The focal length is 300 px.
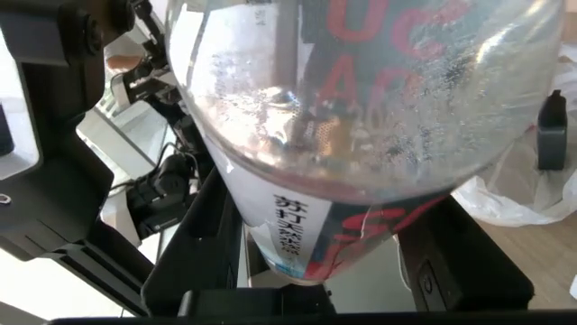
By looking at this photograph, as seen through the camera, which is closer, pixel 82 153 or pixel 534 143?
pixel 82 153

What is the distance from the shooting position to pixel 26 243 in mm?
219

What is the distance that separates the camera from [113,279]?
26.3 cm

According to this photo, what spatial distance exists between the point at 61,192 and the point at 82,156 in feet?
0.09

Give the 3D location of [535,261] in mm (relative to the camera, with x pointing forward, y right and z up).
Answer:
(465, 392, -159)

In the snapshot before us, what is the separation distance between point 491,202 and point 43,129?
59.5cm

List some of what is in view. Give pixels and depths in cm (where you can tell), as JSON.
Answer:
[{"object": "clear bottle", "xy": [361, 117]}, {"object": "dark bottle", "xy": [552, 134], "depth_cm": 49.7}, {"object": "wooden worktop", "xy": [541, 264], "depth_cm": 45.8}, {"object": "white shopping bag", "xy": [527, 197], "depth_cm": 52.5}]

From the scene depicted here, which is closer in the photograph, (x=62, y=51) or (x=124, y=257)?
(x=62, y=51)

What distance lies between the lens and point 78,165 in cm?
20.5

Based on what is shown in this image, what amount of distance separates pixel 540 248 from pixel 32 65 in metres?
0.66

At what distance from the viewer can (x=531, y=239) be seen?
0.49 metres

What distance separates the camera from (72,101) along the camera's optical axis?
17.2 cm

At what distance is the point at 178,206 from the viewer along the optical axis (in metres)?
0.63

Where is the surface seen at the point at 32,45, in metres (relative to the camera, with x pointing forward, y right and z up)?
(0.127, -0.111, 0.050)

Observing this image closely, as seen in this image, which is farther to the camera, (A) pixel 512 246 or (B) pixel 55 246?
(A) pixel 512 246

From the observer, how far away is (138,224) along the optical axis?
63.9 centimetres

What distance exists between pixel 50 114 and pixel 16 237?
114 millimetres

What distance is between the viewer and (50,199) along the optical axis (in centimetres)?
20.0
